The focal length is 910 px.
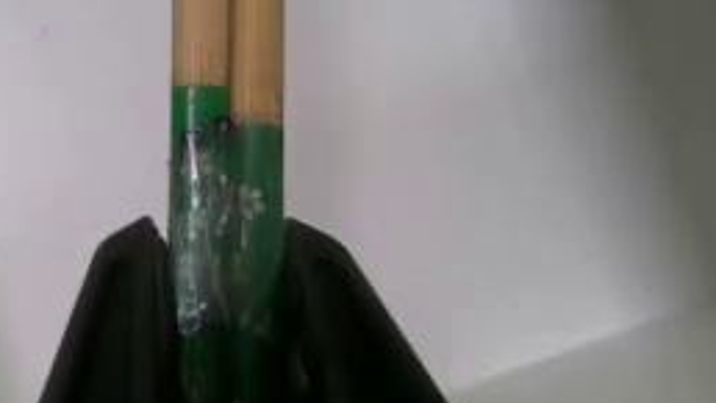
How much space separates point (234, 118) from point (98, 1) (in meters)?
0.207

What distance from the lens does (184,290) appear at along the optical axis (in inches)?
4.11

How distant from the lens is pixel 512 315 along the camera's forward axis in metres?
0.307

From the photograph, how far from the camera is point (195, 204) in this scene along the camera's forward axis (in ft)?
0.346

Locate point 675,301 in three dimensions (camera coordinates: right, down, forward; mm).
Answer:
(100, 33, 319)

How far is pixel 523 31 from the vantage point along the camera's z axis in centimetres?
32.0

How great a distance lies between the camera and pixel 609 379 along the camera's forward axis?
0.270 metres

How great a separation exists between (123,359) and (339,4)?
0.767 feet

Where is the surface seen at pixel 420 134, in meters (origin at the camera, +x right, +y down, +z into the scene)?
(0.018, -0.021, 0.309)

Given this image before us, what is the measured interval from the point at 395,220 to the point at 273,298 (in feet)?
0.650

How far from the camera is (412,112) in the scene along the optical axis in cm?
31.0

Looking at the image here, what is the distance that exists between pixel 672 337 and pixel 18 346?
7.98 inches

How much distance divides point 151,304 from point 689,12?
27.5 cm

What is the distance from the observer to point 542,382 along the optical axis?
0.293m

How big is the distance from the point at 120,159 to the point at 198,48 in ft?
0.623

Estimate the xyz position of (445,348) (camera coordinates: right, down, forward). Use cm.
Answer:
(2.6, 4.8, 30.1)

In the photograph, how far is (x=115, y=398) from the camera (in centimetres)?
8.7

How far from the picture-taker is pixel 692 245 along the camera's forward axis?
323 millimetres
